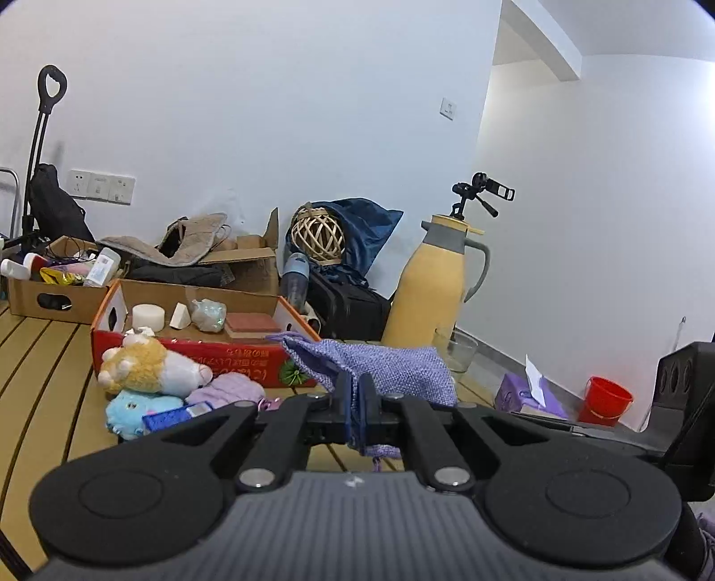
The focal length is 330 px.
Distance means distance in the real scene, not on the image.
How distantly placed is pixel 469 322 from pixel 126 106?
2616mm

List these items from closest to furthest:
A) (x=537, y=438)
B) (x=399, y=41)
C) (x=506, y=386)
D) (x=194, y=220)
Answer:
(x=537, y=438)
(x=506, y=386)
(x=194, y=220)
(x=399, y=41)

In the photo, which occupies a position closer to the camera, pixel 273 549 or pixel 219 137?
pixel 273 549

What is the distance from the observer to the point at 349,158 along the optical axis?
47.40 inches

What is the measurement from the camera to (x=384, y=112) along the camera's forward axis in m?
1.202

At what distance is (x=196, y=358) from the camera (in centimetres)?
38.2

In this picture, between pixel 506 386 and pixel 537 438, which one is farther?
pixel 506 386

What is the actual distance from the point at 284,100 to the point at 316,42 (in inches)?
11.11

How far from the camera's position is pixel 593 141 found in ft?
5.773

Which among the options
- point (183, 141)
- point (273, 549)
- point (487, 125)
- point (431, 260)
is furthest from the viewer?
point (487, 125)

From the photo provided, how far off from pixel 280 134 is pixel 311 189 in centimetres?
23.8

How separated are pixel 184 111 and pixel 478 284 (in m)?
1.029

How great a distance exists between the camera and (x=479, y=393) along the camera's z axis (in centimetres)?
62.0

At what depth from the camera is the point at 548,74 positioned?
2016 mm

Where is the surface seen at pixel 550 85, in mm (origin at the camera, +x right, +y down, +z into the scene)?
(1638, -1787, 2014)

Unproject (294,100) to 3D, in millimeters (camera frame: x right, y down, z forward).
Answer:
(-220, -706, 1028)

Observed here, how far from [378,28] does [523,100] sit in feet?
6.267

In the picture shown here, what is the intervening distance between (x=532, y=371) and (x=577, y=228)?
192.1cm

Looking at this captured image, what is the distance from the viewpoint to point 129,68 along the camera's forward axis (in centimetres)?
70.9

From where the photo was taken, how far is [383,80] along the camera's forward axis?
1149 millimetres

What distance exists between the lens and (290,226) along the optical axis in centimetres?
116.6

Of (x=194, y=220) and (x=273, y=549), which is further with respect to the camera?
(x=194, y=220)

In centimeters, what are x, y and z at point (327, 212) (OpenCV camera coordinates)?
(-9.6, -28.6, 109.6)
